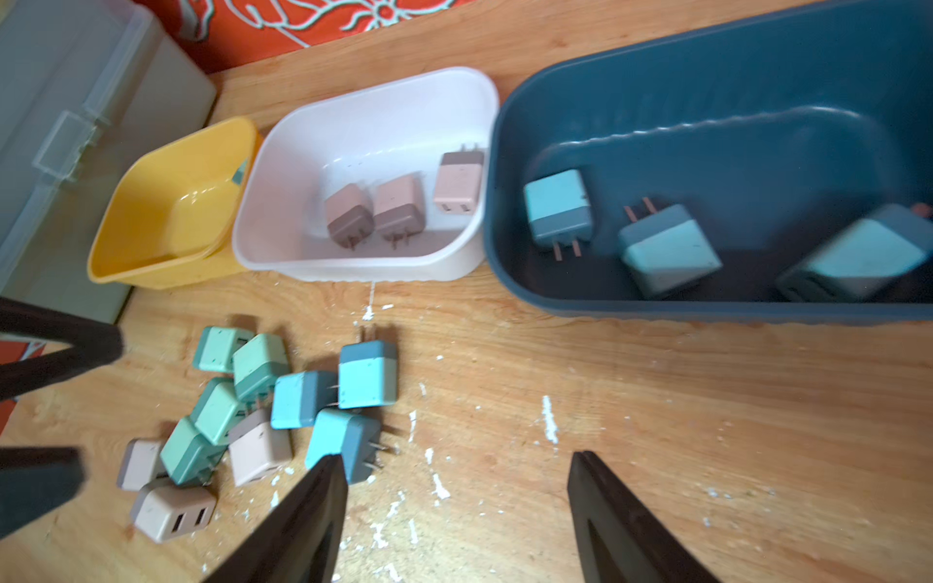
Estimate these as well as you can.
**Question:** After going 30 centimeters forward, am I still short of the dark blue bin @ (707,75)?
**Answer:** No

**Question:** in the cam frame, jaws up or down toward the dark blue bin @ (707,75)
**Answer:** Up

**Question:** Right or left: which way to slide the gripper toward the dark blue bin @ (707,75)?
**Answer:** Right

